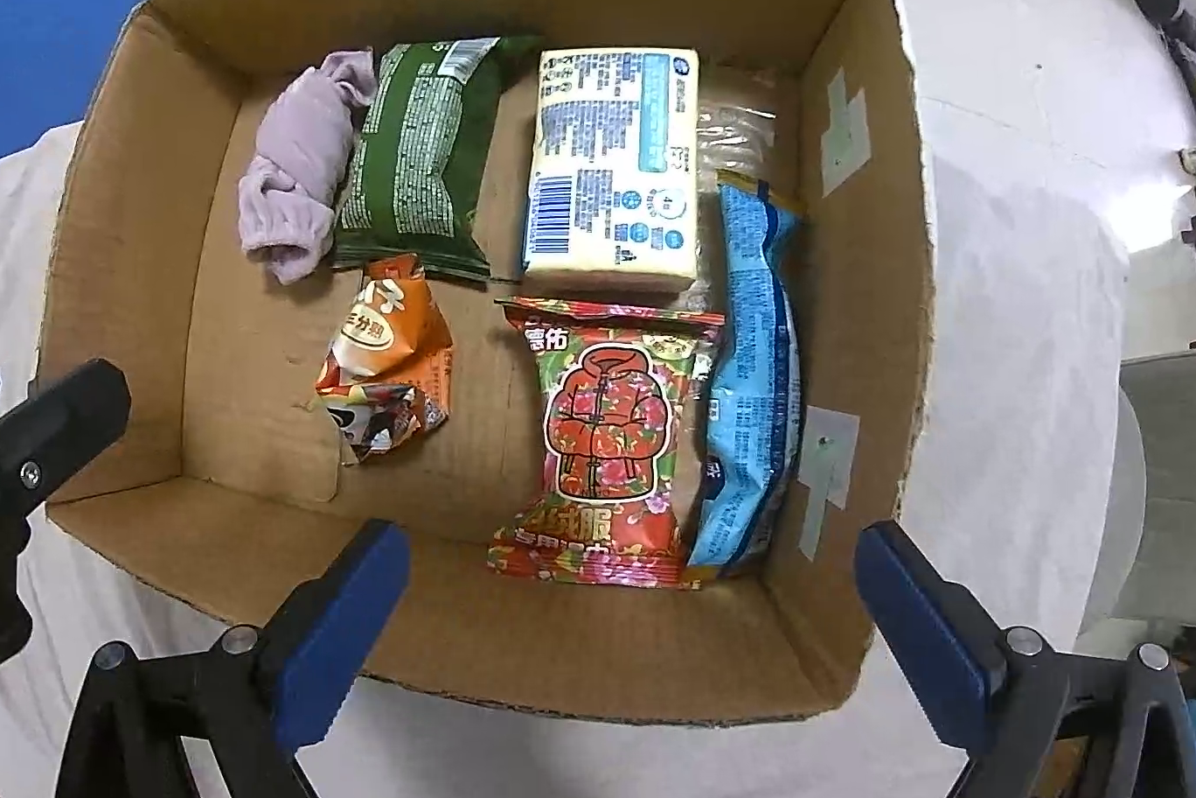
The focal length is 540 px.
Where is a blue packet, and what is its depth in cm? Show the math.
Location: (753, 380)
Endpoints: (711, 378), (800, 386)
Size in pixels = sqrt((800 - 711)^2 + (386 - 378)^2) = 89 px
Real size ≈ 3.1 cm
Distance = focal length * real size / size in pixels = 540 * 3.1 / 89 = 18.8 cm
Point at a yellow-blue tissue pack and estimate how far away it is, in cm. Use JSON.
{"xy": [613, 174], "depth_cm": 15.9}
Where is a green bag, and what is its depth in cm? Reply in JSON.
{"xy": [420, 161], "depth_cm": 16.8}
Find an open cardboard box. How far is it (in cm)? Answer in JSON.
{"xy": [897, 213], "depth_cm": 12.5}
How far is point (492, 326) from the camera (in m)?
0.204
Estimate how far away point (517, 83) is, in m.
0.202
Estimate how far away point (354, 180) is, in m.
0.172
